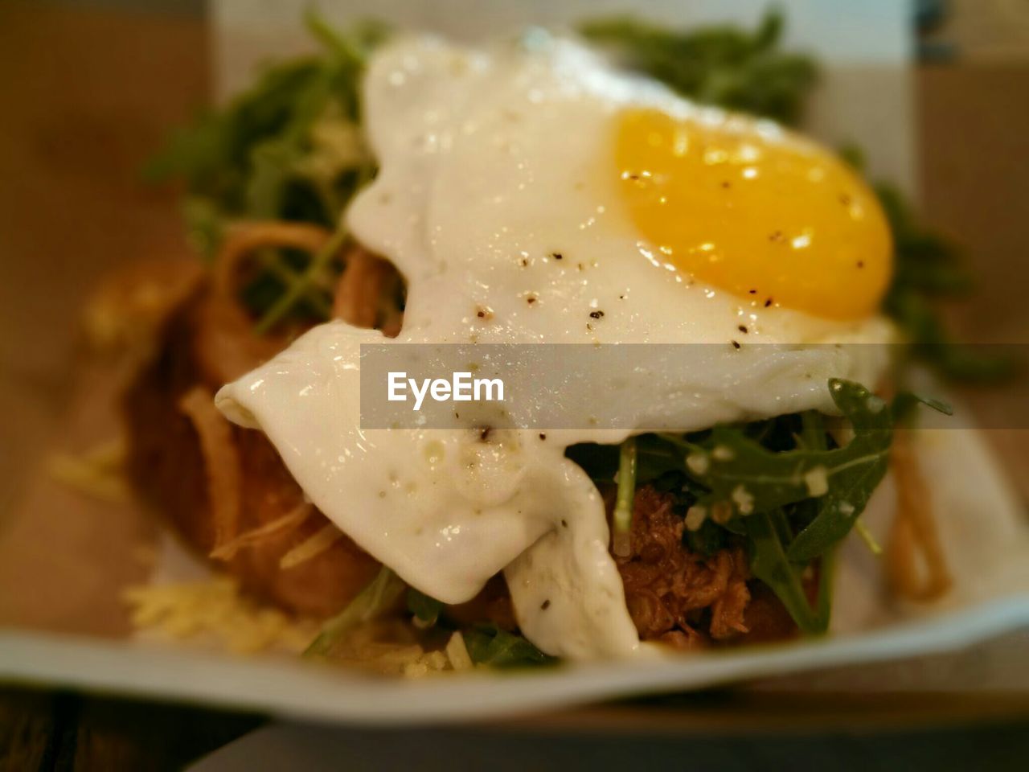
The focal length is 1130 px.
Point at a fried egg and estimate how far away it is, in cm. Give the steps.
Pixel: (566, 265)
Edge pixels: (340, 523), (767, 121)
Apparent size = sqrt((767 - 340)^2 + (523 - 121)^2) = 586 px
Actual size: about 10.5 cm
Distance from the camera = focal length * actual size / apparent size = 1130 * 10.5 / 586 = 20.2 cm
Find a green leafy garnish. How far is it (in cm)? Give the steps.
Pixel: (772, 487)
Edge pixels: (577, 462), (948, 410)
Apparent size = sqrt((948 - 577)^2 + (462 - 410)^2) = 375 px
Actual size: about 6.4 cm
Distance from the camera = focal length * actual size / apparent size = 1130 * 6.4 / 375 = 19.3 cm
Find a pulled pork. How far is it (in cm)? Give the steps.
Pixel: (679, 581)
Edge pixels: (634, 503), (723, 640)
Apparent size = sqrt((723 - 634)^2 + (640 - 503)^2) = 163 px
Actual size: about 2.8 cm
Distance from the camera = focal length * actual size / apparent size = 1130 * 2.8 / 163 = 19.4 cm
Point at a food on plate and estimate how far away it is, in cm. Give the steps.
Pixel: (539, 260)
Edge pixels: (168, 322), (970, 366)
Apparent size = sqrt((970 - 168)^2 + (366 - 322)^2) = 803 px
Actual size: about 14.6 cm
Distance from the camera = focal length * actual size / apparent size = 1130 * 14.6 / 803 = 20.5 cm
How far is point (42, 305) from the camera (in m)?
0.29
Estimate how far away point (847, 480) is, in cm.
19.5
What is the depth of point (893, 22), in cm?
29.4
